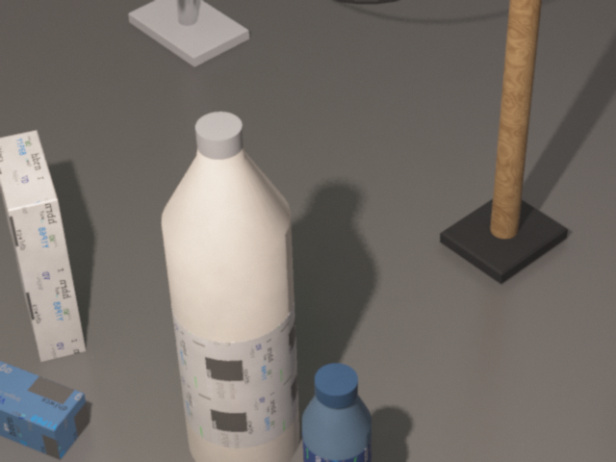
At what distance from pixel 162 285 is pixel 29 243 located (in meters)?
0.179

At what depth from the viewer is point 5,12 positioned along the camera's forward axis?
5.193ft

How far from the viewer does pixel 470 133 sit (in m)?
1.406

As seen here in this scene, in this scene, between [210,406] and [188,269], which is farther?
[210,406]

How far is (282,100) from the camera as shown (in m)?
1.452

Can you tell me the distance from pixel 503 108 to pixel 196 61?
42.6 cm

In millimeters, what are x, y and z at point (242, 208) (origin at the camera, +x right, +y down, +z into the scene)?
(-43, -15, 933)

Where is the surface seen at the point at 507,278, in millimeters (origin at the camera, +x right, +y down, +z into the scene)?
(175, 42, 1248)

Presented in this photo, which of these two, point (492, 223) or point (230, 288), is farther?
point (492, 223)

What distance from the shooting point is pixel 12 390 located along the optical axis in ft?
3.677

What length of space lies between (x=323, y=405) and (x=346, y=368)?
1.20 inches

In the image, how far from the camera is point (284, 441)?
1.086 meters

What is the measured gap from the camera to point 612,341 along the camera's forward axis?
1195mm

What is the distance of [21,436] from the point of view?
1.118 metres

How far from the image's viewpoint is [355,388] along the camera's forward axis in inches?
38.44

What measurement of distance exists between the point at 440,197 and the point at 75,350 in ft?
1.221

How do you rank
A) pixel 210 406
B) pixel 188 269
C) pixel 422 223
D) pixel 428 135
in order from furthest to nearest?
pixel 428 135
pixel 422 223
pixel 210 406
pixel 188 269

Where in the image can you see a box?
[39,246]
